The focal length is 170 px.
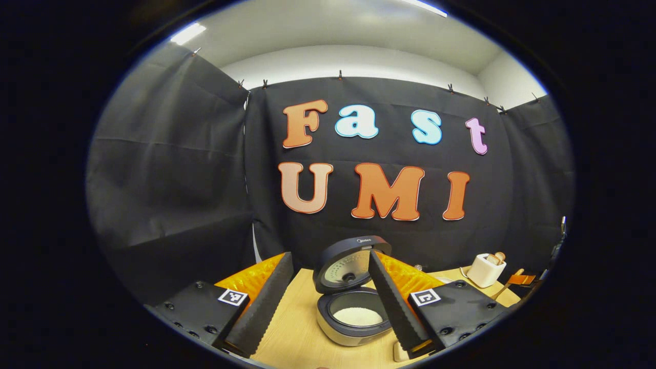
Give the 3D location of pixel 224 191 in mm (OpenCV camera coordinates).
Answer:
(-557, 32, 755)

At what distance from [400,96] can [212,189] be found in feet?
3.90

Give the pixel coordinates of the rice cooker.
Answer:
[353, 315]

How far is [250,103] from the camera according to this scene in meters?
0.91

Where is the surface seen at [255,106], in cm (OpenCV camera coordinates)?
(-49.3, -61.8, 91.6)

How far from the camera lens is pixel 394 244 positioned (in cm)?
79.1

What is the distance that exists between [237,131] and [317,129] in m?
0.52

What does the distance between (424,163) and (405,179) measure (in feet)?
0.51

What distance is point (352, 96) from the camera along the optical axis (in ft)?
2.70

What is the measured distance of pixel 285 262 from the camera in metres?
0.13

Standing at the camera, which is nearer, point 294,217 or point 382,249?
point 382,249

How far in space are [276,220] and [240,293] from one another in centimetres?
99.2

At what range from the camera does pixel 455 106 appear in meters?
0.70

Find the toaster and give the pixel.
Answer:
[484,269]

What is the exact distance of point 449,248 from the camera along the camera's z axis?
0.72 metres

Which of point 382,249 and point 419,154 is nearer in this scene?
point 382,249

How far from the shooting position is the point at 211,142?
0.66 metres

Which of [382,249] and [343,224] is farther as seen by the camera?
[343,224]

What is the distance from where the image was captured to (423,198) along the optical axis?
29.84 inches
